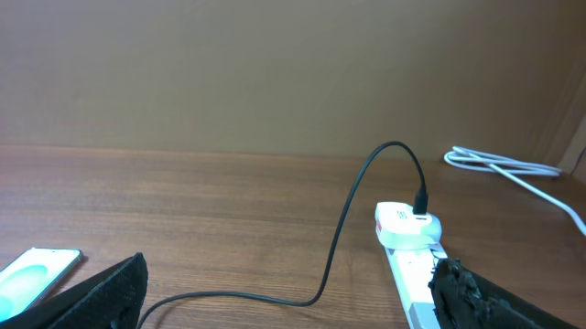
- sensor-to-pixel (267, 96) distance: 599 millimetres
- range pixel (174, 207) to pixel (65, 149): 381 millimetres
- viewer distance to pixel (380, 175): 569 millimetres
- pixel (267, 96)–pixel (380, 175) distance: 271 millimetres
